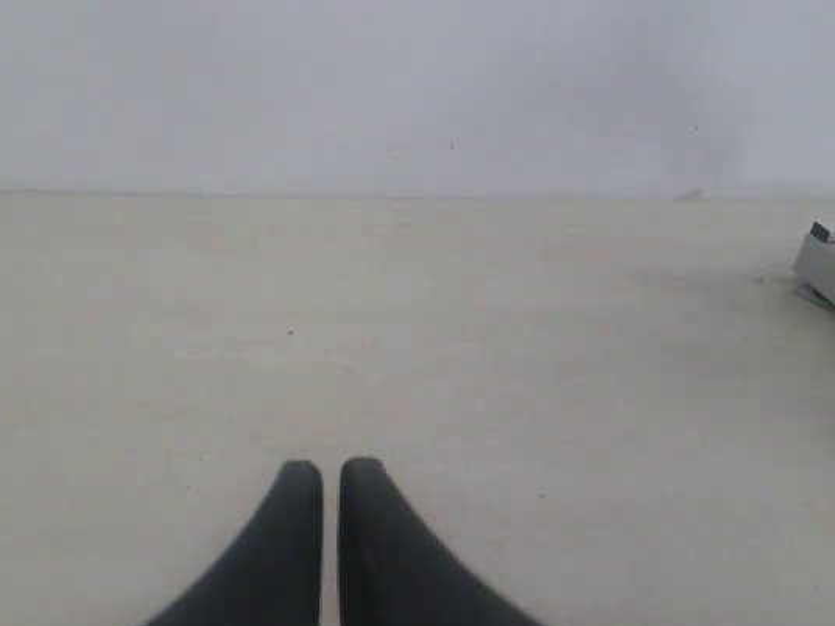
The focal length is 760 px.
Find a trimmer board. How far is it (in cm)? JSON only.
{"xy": [821, 265], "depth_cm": 55.6}
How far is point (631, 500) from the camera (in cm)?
38.4
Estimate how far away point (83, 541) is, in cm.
35.1
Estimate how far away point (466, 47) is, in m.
0.634
